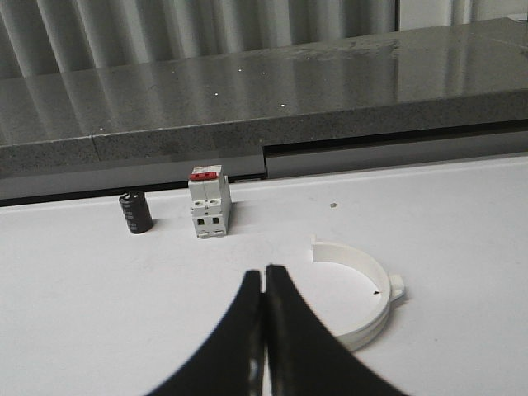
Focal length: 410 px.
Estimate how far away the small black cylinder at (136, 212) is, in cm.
50.5
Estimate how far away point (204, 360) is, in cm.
7.1
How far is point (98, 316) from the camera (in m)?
0.385
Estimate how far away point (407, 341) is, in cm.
31.7
